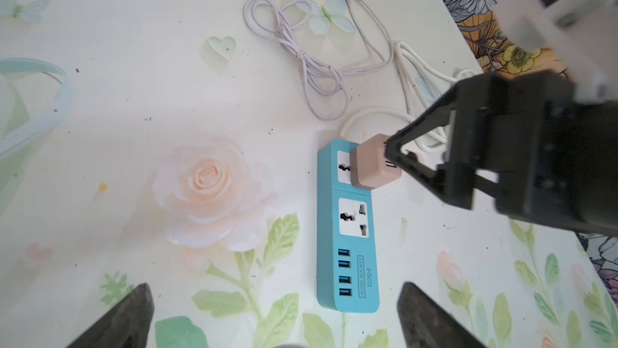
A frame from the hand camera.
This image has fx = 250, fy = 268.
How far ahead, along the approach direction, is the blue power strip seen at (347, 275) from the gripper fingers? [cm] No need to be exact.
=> 10
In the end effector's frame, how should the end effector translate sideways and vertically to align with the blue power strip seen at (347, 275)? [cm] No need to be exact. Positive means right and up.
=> 6, -11
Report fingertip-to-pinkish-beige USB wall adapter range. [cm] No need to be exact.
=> 17
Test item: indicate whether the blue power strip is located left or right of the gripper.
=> right
